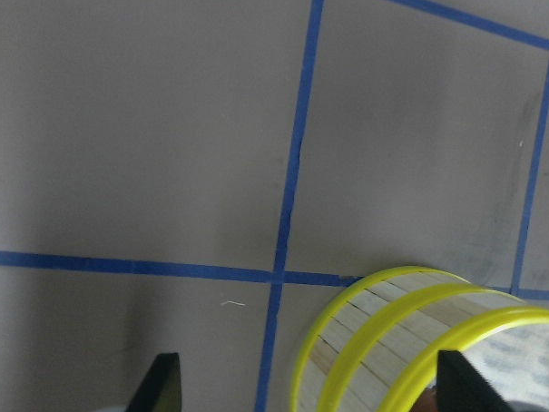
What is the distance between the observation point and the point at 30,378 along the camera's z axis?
0.29m

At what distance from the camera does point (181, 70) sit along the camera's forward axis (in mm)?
303

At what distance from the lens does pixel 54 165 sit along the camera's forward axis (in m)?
0.28

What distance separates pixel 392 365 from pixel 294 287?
0.10m

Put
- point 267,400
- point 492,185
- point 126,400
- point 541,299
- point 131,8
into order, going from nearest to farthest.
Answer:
point 131,8 < point 126,400 < point 267,400 < point 492,185 < point 541,299

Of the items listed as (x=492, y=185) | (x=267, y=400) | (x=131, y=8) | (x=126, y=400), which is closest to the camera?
(x=131, y=8)

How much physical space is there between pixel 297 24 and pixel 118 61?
0.14 meters

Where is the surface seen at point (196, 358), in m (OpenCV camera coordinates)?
(-0.060, 0.118, 0.324)

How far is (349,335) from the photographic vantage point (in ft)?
1.00

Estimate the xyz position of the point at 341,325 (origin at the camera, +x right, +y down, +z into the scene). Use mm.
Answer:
(52, 92, 322)

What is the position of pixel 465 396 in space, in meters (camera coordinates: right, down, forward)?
(0.056, 0.056, 0.123)

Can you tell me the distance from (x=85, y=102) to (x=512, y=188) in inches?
14.77

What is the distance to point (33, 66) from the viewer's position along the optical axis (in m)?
0.28

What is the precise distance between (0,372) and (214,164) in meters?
0.21

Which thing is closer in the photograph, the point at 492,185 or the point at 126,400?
the point at 126,400

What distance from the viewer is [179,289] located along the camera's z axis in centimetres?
31.6

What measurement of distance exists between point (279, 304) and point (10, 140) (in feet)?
0.74

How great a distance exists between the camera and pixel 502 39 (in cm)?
37.9

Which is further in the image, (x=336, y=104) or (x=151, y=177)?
(x=336, y=104)

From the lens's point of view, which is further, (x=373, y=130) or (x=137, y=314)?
(x=373, y=130)

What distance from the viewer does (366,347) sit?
0.29 metres

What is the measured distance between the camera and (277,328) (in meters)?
0.34

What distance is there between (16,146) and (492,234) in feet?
1.31
